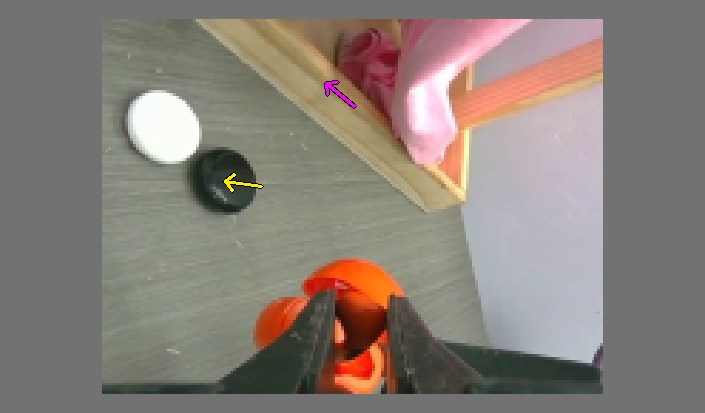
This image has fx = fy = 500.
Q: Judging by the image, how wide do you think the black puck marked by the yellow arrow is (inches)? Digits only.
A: 1.8
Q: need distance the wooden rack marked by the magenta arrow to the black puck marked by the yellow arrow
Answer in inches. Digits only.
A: 5.2
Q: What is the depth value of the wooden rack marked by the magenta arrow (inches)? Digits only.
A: 16.8
